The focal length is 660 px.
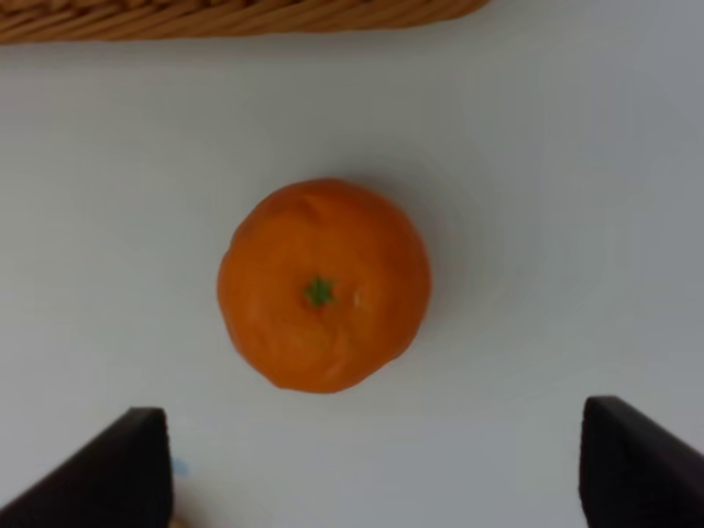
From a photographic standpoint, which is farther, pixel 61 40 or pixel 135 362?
pixel 135 362

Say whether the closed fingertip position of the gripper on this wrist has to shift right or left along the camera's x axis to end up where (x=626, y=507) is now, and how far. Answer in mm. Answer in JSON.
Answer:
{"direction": "right", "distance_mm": 39}

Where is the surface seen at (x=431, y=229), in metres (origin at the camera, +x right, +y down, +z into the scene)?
(0.033, -0.016, 0.269)

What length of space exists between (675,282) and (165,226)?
206 mm

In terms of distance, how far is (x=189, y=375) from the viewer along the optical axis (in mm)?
278

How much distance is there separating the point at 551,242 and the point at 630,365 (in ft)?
0.186

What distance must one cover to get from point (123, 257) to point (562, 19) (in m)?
0.203

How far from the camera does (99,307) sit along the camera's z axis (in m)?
0.282

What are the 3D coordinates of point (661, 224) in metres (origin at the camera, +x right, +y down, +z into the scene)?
(0.121, -0.017, 0.260)

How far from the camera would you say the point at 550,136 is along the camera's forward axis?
264 millimetres

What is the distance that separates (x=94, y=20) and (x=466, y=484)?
0.709 ft

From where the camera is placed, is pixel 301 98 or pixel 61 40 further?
pixel 301 98

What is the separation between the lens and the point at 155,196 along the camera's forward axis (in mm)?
280

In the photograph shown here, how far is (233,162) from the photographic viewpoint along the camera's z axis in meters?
0.277

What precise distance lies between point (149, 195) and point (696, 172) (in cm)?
21.9

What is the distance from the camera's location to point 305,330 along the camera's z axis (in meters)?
0.216

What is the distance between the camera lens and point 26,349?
11.20 inches

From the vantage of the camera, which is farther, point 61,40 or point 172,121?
point 172,121

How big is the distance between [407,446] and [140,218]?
0.146m

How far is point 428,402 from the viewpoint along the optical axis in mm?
269

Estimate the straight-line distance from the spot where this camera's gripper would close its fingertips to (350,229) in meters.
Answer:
0.108

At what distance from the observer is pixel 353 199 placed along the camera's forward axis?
0.745ft

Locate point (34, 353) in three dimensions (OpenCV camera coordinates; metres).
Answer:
(-0.134, 0.036, 0.284)

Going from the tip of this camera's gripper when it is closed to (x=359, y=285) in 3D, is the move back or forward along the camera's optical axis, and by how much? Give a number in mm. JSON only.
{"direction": "forward", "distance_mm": 95}

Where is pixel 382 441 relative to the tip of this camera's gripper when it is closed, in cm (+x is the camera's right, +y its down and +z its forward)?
(0.9, 4.0, 15.1)
